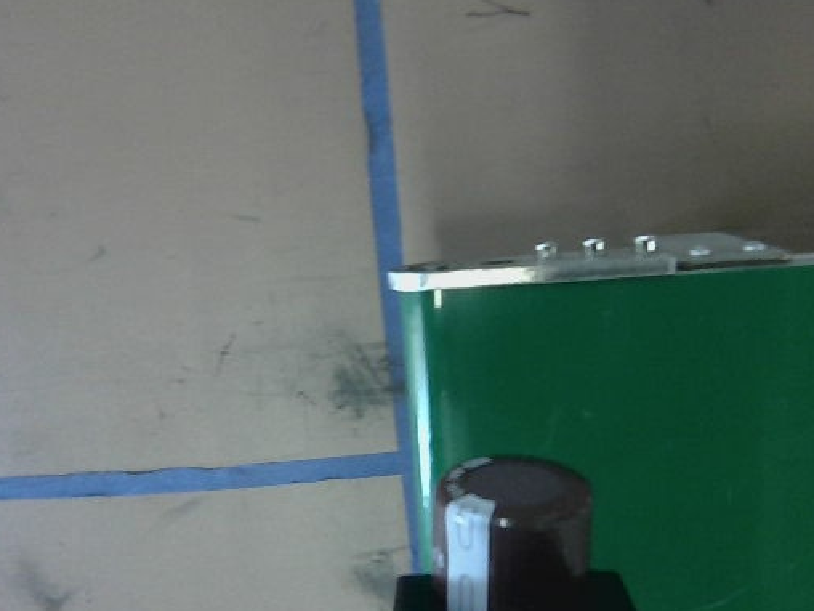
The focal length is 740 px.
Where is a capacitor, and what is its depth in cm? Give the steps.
Position in the image: (510, 515)
Edge pixels: (439, 596), (585, 597)
Apparent span = √((585 − 439)² + (597 − 596)²) = 146 px
True span ≈ 2.8 cm
Distance = focal length × true span / apparent span = 740 × 2.8 / 146 = 14.2 cm
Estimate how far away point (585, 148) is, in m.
0.27
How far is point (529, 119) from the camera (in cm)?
26.9
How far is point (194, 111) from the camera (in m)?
0.27
